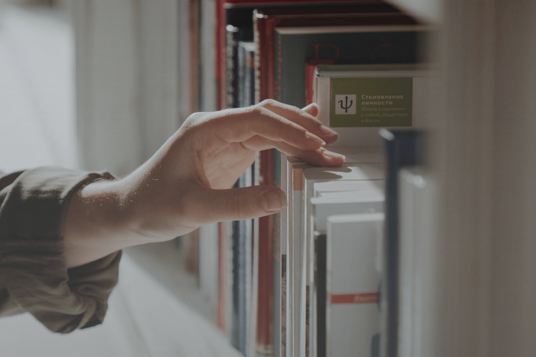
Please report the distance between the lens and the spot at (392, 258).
41.8 centimeters

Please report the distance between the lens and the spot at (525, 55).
36.2 centimeters

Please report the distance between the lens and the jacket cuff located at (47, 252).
64.9 centimeters

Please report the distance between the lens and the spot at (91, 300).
70.1 centimeters

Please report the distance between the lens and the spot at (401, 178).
40.9 centimeters

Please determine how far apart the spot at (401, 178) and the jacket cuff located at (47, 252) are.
32.4 centimeters

